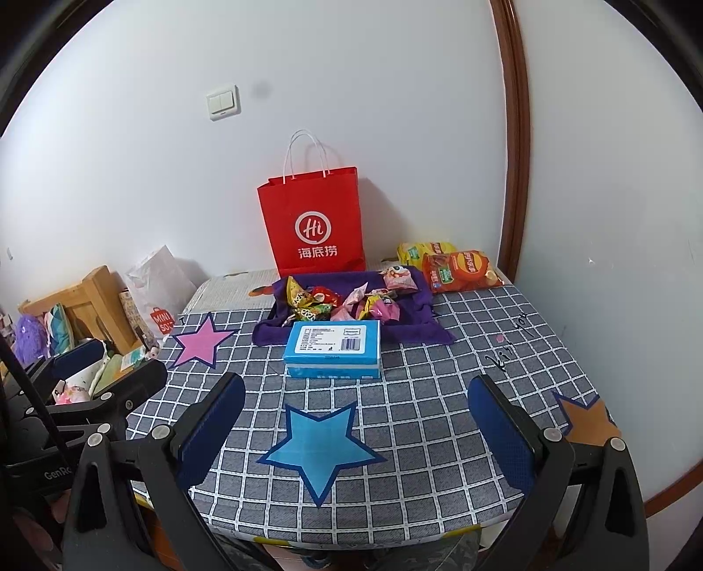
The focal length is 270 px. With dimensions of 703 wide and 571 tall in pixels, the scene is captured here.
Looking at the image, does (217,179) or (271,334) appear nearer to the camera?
(271,334)

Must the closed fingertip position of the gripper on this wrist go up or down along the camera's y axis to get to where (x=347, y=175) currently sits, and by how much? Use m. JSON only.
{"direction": "up", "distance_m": 0.304}

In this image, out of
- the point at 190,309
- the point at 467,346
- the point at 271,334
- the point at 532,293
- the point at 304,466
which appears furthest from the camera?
the point at 532,293

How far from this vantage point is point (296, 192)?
554mm

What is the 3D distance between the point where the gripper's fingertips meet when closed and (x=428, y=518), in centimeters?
26.6

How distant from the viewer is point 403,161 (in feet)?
2.110

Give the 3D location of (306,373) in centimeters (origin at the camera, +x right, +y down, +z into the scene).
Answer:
(-8.4, 12.5, 43.7)

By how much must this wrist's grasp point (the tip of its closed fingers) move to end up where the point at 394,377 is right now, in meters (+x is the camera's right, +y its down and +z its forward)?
(0.061, 0.094, 0.304)

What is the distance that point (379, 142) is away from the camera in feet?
2.010

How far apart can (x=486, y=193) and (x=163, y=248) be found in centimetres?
96.9

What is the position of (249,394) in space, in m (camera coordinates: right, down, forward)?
(-0.184, 0.164, 0.418)

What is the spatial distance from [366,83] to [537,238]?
62.7cm

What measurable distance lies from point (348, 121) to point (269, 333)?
1.771ft

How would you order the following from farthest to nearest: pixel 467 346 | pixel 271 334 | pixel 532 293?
pixel 532 293
pixel 271 334
pixel 467 346

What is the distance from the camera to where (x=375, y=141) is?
1.996 ft

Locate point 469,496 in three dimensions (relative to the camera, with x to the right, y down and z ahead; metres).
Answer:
(0.142, 0.249, 0.252)

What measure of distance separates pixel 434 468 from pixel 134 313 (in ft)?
3.518

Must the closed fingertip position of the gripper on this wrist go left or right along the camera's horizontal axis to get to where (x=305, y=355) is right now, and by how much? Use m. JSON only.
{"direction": "left", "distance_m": 0.082}

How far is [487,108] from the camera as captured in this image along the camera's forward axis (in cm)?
54.8

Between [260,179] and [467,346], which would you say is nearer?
[467,346]

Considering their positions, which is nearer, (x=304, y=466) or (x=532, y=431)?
(x=532, y=431)

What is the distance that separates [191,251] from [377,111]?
2.242 feet

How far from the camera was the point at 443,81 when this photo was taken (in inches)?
20.06

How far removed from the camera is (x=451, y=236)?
77.3 cm

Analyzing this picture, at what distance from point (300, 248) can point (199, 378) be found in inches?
14.88

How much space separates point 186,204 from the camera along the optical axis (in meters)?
0.652

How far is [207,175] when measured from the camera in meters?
0.615
